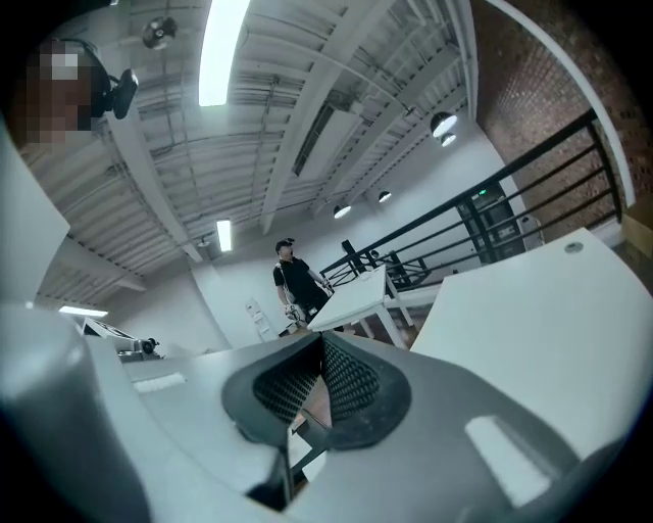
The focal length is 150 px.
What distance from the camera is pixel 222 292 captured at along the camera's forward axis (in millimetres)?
3304

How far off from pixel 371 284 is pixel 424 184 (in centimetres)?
520.4

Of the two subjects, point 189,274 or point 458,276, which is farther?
point 189,274

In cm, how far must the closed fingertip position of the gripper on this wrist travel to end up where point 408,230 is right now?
178.5

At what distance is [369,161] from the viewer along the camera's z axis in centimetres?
410.2

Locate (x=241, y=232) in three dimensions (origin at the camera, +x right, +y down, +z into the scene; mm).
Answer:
(-2290, -669, 3926)

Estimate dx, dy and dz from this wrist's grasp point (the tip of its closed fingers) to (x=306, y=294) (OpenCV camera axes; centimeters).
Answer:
(-21.7, 41.7, 176.9)

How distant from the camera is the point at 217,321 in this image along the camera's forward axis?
119.93 inches

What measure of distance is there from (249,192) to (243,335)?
3.230m

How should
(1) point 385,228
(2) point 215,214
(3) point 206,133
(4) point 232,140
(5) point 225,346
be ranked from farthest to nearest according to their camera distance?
(1) point 385,228 → (5) point 225,346 → (2) point 215,214 → (4) point 232,140 → (3) point 206,133

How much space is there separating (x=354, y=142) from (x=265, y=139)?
2.043 m

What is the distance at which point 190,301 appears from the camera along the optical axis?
2993mm

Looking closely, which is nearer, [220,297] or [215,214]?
[215,214]

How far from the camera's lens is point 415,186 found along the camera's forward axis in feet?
15.362

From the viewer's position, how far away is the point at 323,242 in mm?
4977

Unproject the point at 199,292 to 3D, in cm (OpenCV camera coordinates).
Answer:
(-309.3, 88.8, 316.0)

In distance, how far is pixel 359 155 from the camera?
3036mm

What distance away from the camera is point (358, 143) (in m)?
2.895

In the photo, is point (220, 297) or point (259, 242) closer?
point (220, 297)

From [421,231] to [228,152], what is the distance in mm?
5621

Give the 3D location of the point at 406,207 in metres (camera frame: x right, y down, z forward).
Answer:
(3.034, -1.812, 5.203)

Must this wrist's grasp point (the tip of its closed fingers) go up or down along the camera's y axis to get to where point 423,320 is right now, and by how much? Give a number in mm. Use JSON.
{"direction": "down", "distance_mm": 638}

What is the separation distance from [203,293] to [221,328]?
92.5 centimetres

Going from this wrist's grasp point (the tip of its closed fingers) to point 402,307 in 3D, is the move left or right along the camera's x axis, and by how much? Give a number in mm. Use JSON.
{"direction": "right", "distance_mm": 822}

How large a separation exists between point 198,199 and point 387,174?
5837 mm

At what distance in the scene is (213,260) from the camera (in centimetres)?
343.4

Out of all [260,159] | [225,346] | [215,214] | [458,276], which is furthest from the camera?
[225,346]
